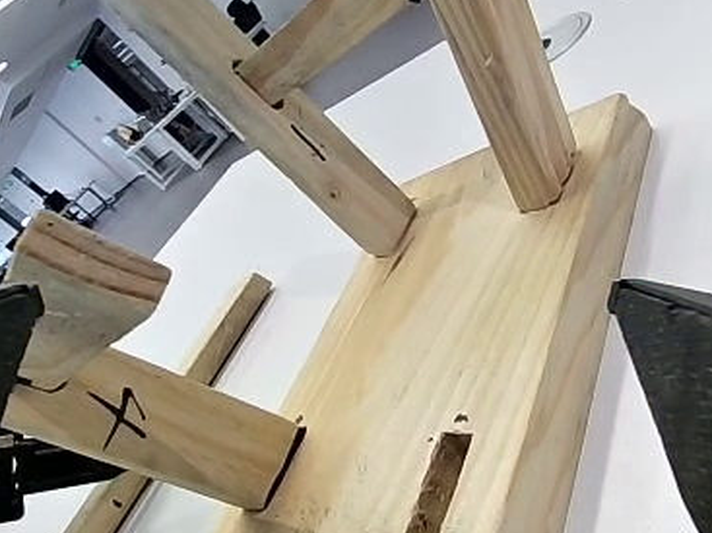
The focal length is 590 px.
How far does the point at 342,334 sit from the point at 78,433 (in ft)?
0.406

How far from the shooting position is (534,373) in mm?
180

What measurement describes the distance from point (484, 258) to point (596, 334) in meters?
0.054

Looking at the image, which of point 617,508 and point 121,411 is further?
point 121,411

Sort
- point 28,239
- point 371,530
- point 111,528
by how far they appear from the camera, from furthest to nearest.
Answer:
point 111,528 → point 371,530 → point 28,239

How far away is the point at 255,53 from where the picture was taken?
0.866ft

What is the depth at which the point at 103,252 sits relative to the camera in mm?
147

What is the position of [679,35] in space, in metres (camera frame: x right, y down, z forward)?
(0.159, -0.114, 0.303)

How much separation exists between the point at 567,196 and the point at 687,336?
6.15 inches

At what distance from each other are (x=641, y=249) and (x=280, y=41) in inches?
6.52

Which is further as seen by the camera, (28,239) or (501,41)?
(501,41)

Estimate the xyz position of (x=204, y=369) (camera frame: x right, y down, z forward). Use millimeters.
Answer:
(-110, 75, 421)

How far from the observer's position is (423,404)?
8.09 inches

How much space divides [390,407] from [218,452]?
0.072 metres

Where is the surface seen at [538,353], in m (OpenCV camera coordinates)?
(0.055, 0.027, 0.185)

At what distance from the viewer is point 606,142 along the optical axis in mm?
237

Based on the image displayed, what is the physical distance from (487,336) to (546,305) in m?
0.022

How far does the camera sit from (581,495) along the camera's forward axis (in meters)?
0.170

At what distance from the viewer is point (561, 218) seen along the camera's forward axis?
0.223 metres

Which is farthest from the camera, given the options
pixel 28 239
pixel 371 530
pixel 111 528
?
pixel 111 528

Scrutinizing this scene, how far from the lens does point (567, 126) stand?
0.782ft

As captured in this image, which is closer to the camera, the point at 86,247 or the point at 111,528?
the point at 86,247

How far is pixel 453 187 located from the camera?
304 mm
